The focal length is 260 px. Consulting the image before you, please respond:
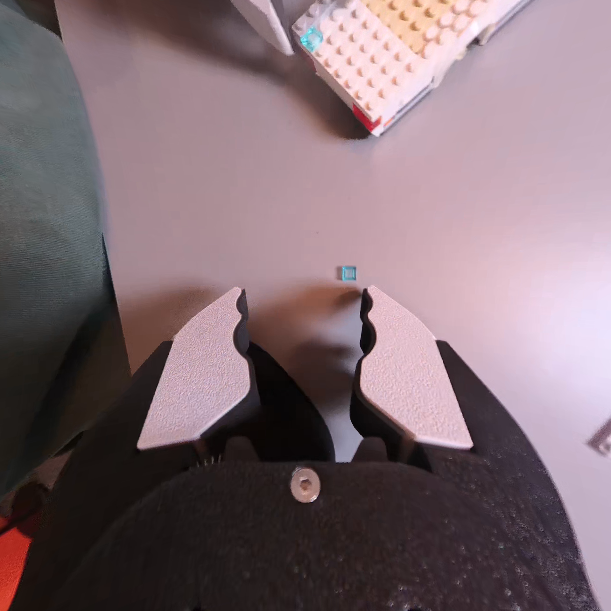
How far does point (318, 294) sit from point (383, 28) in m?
0.134

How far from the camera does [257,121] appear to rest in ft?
0.533

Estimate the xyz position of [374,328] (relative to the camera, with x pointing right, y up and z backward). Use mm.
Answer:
(26, -9, -97)

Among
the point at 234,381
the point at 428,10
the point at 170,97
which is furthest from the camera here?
the point at 170,97

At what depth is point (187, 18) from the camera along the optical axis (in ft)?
0.566

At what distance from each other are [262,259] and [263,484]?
0.131 metres

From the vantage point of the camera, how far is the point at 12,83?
0.528 feet

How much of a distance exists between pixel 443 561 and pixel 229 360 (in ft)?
0.217

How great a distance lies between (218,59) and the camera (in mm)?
168

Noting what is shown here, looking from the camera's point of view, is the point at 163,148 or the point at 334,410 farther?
the point at 163,148

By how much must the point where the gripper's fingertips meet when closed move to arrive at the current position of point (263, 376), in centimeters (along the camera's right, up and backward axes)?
(-2.4, -4.9, -0.3)

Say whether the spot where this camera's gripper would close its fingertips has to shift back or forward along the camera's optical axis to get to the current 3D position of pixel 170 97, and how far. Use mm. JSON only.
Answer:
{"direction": "forward", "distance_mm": 32}

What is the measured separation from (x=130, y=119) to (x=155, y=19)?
6.9 cm

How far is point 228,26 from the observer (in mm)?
166

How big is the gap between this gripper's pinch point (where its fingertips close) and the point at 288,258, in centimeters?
2.7

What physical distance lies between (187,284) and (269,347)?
71 mm

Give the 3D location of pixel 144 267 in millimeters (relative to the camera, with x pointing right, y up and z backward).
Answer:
(-114, 27, -181)

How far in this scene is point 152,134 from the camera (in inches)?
7.05

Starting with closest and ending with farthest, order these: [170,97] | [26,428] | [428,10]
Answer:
[428,10], [26,428], [170,97]

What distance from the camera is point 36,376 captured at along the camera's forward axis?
14.8 cm

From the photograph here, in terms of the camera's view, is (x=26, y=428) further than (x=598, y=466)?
Yes

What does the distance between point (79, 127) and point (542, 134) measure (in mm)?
290

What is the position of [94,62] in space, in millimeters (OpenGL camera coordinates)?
(-155, 179, -189)

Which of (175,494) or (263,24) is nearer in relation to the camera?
(175,494)

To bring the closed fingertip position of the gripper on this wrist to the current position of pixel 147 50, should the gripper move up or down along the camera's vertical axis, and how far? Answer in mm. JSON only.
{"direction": "up", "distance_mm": 170}

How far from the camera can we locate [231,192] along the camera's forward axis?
167 millimetres

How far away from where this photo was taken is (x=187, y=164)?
6.82 inches
